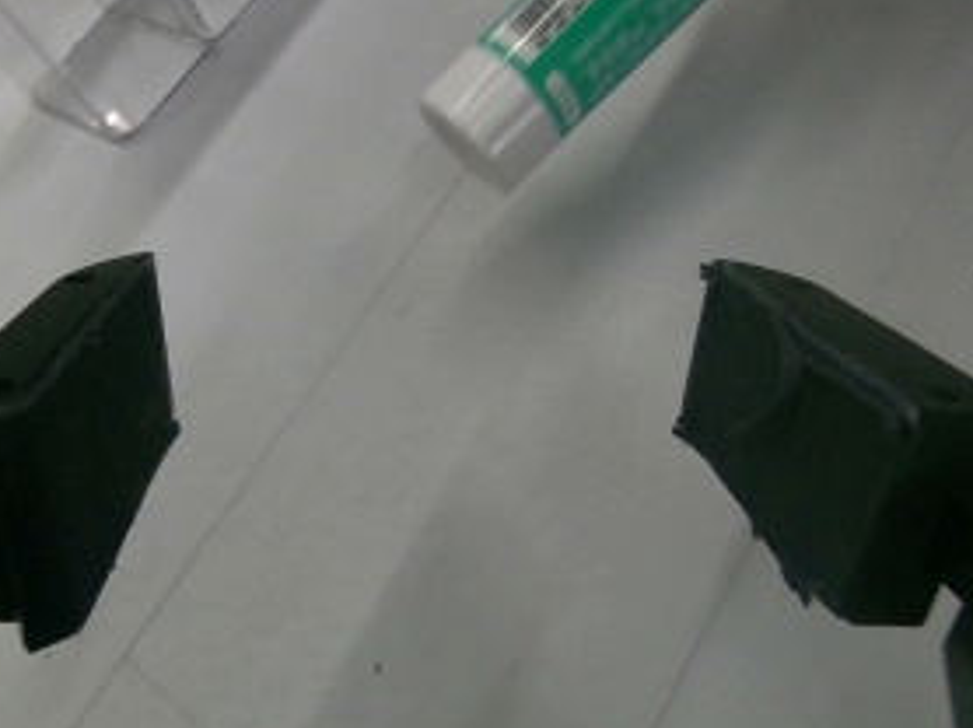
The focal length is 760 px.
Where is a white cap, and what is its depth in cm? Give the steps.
Position in the image: (484, 110)
Endpoints: (445, 72), (536, 164)
Span in pixels = √((536 - 445)² + (164 - 72)²) = 129 px
Actual span ≈ 2.4 cm
Depth = focal length · actual span / span in pixels = 760 · 2.4 / 129 = 14.1 cm
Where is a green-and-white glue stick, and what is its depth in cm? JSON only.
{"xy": [607, 5], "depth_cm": 13.3}
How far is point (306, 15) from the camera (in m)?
0.23
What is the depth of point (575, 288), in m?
0.16
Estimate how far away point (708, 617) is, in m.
0.13
